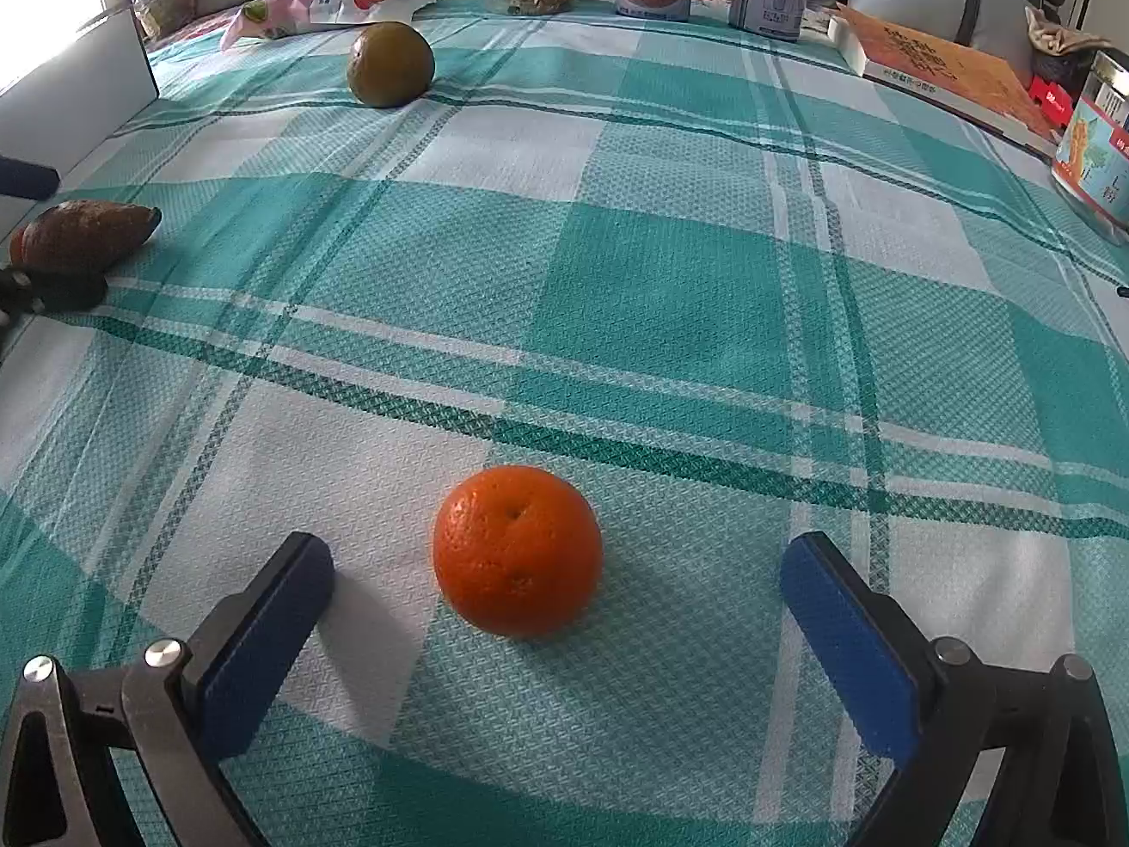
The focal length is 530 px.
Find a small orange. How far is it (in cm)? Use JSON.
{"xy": [515, 537], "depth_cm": 9.0}
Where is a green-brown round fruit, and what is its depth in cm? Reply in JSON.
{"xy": [391, 68], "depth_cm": 22.6}
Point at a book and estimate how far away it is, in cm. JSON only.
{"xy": [892, 45], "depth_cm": 31.2}
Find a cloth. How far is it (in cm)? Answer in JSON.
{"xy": [716, 277], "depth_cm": 16.2}
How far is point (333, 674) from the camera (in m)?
0.093
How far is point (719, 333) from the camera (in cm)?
14.9
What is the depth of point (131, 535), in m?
0.107
